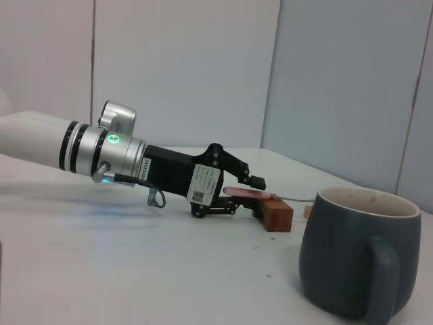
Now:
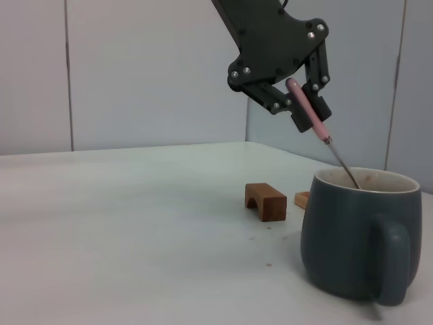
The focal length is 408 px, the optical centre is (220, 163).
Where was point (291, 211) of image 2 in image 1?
[297, 224]
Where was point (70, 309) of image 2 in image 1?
[74, 302]
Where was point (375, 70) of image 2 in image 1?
[394, 88]
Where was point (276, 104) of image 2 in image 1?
moved
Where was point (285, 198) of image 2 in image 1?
[291, 210]
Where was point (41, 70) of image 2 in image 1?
[68, 66]
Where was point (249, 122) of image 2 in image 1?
[266, 130]
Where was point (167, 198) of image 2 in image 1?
[177, 201]
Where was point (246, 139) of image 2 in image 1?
[261, 146]
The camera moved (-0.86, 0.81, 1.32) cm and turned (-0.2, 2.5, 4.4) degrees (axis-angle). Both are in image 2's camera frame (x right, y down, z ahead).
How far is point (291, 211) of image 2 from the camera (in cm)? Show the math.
Same point in image 1: (297, 224)
Lens distortion: small
With the camera's turn undone = (297, 224) rotated by (0.2, -2.5, -4.4) degrees = (283, 217)
Shift in x = 283 − 291 = -8 px, too small to triangulate
Depth ≈ 51.1 cm
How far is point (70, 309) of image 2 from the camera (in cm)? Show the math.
Same point in image 1: (74, 302)
Lens distortion: small
With the camera's turn undone = (74, 302) rotated by (0.2, -2.5, -4.4) degrees = (65, 314)
Shift in x = 65 − 70 = -5 px, too small to triangulate
Depth ≈ 28.7 cm
